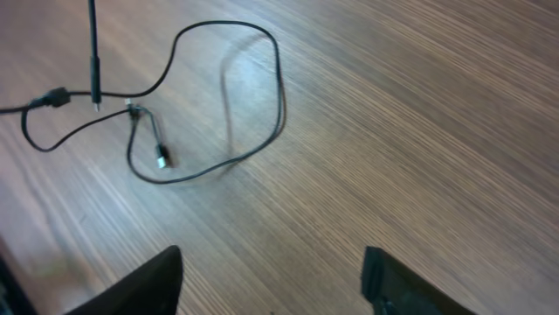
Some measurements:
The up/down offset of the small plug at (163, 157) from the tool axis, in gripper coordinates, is 2.9 inches down.
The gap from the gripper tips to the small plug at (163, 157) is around 11.5 inches.
